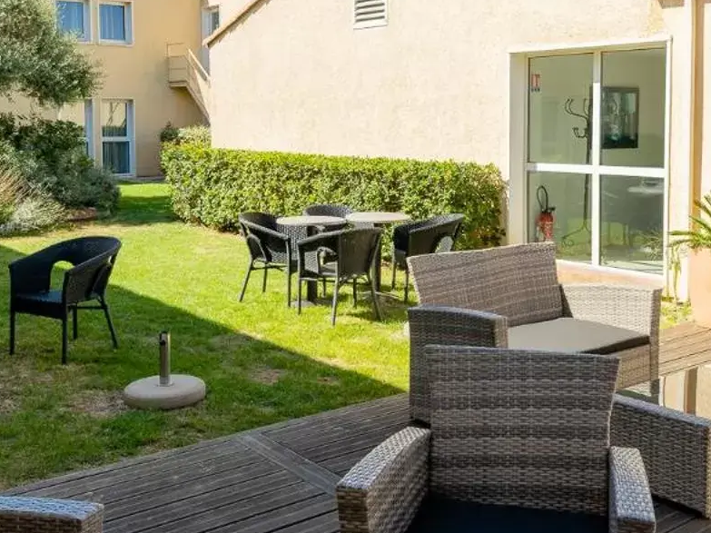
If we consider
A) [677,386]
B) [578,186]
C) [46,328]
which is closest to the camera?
[677,386]

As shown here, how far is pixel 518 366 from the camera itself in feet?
9.58

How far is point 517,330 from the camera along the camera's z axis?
512 cm

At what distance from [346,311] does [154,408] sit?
288 cm

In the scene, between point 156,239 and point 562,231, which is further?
point 156,239

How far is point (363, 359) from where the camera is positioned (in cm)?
655

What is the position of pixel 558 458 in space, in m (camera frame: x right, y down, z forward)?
(0.64, 0.59, 2.82)

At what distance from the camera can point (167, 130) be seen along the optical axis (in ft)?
78.3

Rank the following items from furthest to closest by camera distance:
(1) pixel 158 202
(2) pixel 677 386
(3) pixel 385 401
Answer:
1. (1) pixel 158 202
2. (3) pixel 385 401
3. (2) pixel 677 386

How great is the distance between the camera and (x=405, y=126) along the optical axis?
11.3 meters

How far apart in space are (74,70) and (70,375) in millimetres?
11537

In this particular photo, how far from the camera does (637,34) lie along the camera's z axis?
840cm

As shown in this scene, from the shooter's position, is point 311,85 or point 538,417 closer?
point 538,417

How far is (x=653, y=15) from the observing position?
8264 mm

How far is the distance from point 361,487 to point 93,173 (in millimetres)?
15027

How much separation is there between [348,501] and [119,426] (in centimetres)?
315

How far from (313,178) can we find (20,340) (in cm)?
534

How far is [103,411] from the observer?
18.1ft

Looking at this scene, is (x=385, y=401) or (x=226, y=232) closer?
(x=385, y=401)

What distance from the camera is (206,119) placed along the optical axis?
2487 centimetres

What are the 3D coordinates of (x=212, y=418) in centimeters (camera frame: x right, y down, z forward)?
(-83, 86, 533)

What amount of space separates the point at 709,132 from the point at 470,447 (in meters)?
6.22

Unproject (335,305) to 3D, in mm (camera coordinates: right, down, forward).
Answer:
(-157, 308, 7520)
